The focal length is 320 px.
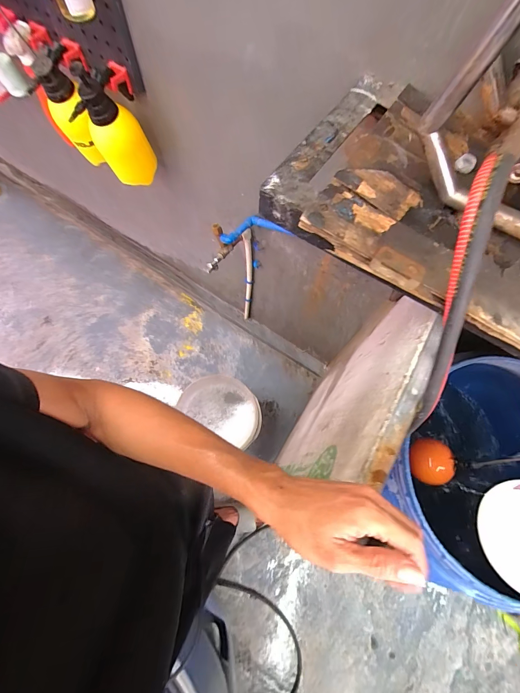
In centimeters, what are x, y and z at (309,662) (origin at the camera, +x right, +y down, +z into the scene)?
(19.5, 125.3, 126.8)

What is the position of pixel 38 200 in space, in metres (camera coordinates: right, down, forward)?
(-1.255, -0.831, 1.816)

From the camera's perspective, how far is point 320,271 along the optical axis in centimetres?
101.1

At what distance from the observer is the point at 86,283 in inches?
66.92

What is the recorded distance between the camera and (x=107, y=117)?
2.528ft

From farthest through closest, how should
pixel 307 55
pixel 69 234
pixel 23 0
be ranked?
pixel 69 234 → pixel 23 0 → pixel 307 55

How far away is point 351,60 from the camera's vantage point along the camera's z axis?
24.82 inches

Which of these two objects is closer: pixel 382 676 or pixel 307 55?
pixel 307 55

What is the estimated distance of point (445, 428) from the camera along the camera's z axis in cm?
89.7

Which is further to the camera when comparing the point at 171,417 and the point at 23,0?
the point at 23,0

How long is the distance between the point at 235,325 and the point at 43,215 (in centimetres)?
129.6

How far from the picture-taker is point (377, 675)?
1265 mm

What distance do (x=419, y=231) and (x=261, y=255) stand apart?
74.6 cm

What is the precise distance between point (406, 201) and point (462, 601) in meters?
1.688

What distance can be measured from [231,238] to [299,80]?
1.277 ft

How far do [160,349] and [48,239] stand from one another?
2.975 ft

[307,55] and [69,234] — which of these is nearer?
[307,55]

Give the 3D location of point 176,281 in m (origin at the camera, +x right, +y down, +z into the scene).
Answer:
(-0.441, -0.344, 1.691)

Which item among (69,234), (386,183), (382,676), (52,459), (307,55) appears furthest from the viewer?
(69,234)

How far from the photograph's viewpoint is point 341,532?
26.6cm

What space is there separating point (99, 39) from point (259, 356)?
120.7cm

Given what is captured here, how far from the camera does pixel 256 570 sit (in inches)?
52.81

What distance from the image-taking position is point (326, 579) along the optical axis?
1348 millimetres
